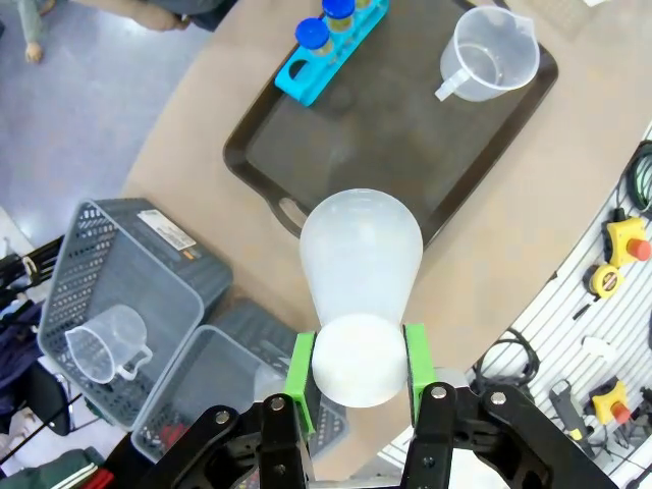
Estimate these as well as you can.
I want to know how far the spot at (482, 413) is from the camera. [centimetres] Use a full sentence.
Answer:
The depth of the spot at (482, 413) is 9.3cm.
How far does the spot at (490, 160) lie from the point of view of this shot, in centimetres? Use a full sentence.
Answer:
From where the picture was taken, the spot at (490, 160) is about 42.2cm away.
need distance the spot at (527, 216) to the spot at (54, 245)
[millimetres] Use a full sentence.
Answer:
The Euclidean distance from the spot at (527, 216) to the spot at (54, 245) measures 1637mm.
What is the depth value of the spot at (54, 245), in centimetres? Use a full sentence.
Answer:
The spot at (54, 245) is at a depth of 126.0cm.
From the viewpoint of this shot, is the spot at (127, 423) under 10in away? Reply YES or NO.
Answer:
NO
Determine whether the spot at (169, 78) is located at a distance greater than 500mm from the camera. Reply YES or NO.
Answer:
YES
